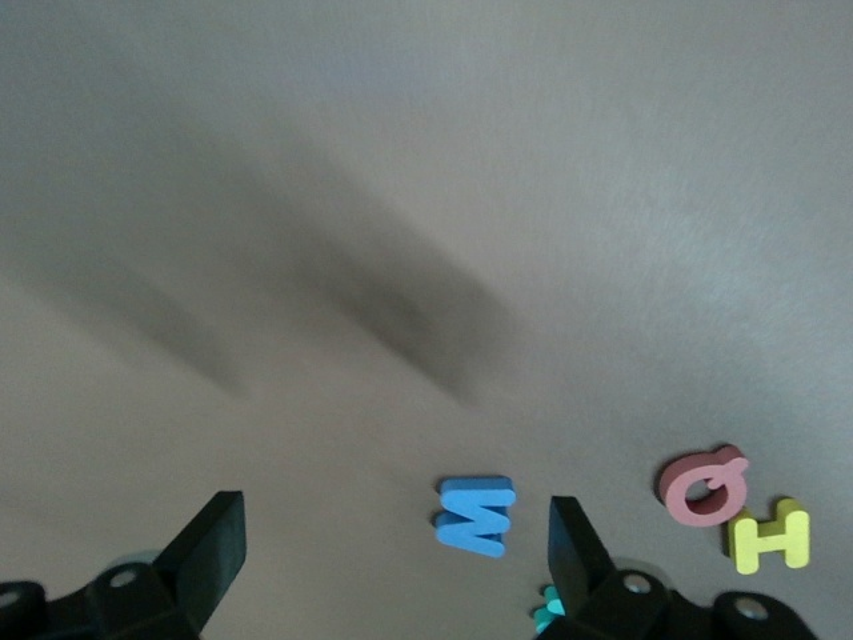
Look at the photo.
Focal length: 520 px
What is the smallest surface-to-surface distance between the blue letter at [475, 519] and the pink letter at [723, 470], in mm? 60
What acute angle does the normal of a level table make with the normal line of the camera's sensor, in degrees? 21
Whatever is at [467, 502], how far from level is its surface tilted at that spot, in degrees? 3
